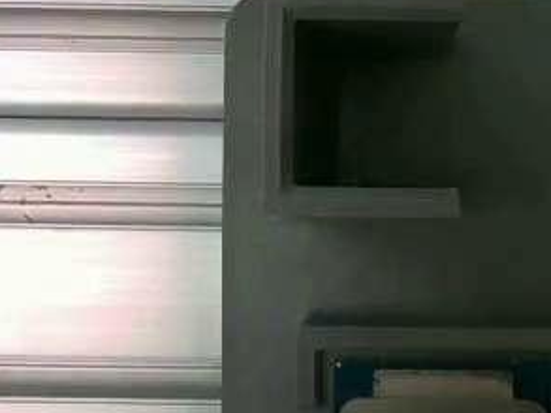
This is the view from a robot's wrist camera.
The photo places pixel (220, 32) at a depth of 17.1 cm.
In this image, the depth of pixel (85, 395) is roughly 18.0 cm.
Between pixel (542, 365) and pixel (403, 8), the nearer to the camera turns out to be pixel (403, 8).
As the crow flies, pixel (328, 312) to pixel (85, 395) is 6.1 cm.
